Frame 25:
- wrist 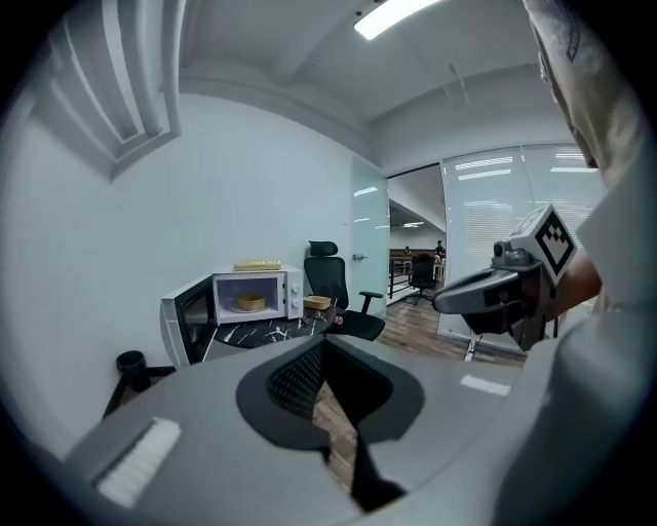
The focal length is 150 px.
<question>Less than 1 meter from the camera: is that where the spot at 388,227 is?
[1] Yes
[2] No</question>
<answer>2</answer>
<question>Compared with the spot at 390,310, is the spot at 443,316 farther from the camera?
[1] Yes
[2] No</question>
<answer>2</answer>
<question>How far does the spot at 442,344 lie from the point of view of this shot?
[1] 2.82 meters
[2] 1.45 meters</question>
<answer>2</answer>
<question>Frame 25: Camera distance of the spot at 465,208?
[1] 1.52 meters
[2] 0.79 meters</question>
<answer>1</answer>
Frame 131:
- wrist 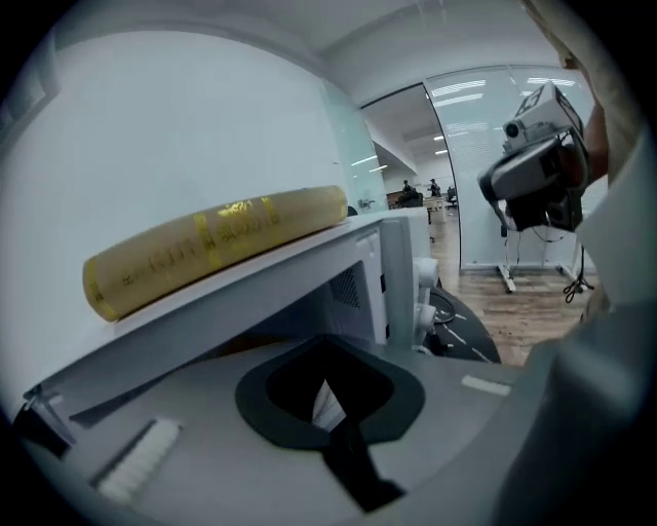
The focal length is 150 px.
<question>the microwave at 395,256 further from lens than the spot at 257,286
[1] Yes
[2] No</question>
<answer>1</answer>
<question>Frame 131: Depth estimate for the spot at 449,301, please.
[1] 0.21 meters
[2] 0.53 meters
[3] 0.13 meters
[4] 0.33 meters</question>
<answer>4</answer>
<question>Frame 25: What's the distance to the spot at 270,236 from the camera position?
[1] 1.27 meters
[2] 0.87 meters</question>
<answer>1</answer>
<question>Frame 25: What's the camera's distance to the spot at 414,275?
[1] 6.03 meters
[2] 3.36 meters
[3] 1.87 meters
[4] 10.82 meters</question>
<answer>2</answer>
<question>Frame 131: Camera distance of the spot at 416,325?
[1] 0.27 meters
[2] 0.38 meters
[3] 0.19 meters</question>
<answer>3</answer>
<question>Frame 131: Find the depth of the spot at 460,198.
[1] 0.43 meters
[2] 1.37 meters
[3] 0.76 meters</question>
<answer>2</answer>
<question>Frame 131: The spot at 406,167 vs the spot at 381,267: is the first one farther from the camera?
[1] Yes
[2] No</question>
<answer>1</answer>
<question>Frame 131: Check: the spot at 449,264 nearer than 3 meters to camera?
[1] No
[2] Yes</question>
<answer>2</answer>
